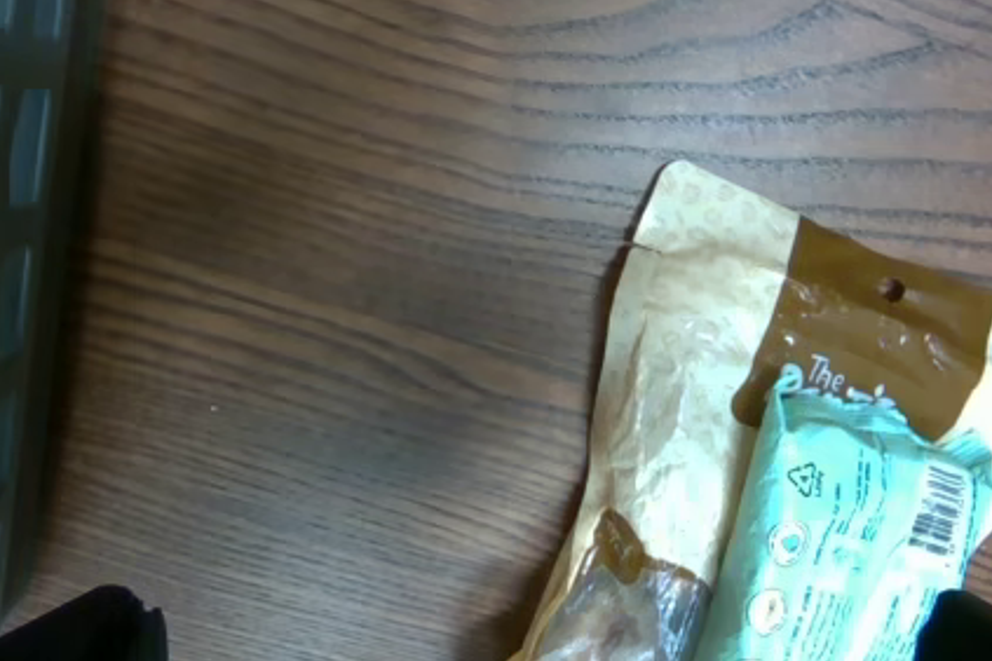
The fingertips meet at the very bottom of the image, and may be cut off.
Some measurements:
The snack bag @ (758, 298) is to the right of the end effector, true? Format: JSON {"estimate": true}
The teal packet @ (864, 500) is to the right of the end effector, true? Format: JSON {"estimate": true}
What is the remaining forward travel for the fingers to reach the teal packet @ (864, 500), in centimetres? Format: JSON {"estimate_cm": 9.7}
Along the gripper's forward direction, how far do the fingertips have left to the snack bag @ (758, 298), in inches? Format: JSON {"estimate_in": 5.1}
